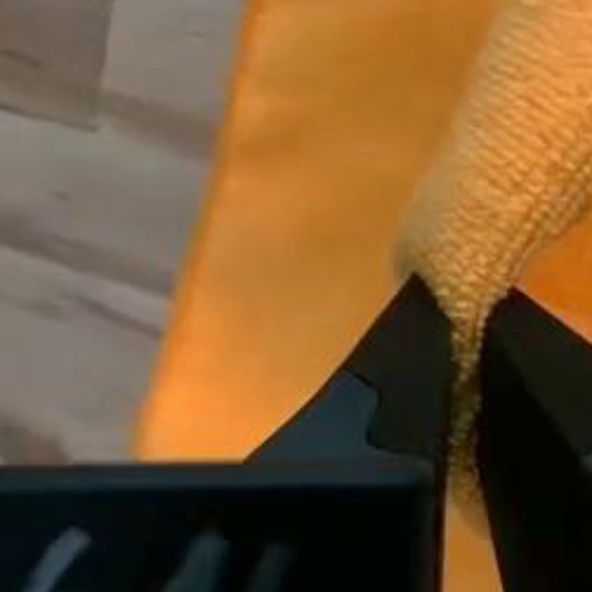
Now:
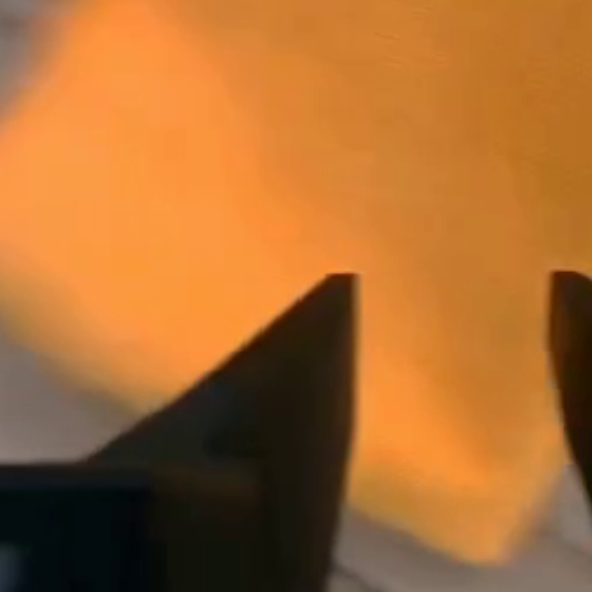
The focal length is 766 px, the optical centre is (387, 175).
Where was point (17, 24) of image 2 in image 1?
[102, 309]
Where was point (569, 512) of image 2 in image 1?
out of view
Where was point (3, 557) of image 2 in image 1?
on the gripper
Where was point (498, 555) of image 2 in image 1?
out of view
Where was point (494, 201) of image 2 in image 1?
hidden
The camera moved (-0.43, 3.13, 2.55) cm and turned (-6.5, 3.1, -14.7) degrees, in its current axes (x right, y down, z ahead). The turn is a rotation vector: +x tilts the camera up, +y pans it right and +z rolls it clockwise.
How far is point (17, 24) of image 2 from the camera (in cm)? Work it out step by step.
Match in image 1: (102, 309)
Lens distortion: small
With the camera's turn undone = (102, 309) rotated by (6.5, -3.1, 14.7) degrees = (43, 141)
Shift in y = 141 − 24 = 117 px
Pixels from centre = 141 − 175 = -34 px
Depth = (focal length × move down − pixels from centre × move ahead) ÷ shift = (766 × 3.13 − (-34) × 2.55) ÷ 117 = (2397.58 − (-86.7)) ÷ 117 = 2484.28 ÷ 117 = 21.2 cm
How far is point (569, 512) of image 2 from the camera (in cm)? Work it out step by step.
Match in image 1: out of view, so can't triangulate
Estimated depth ≈ 17.2 cm
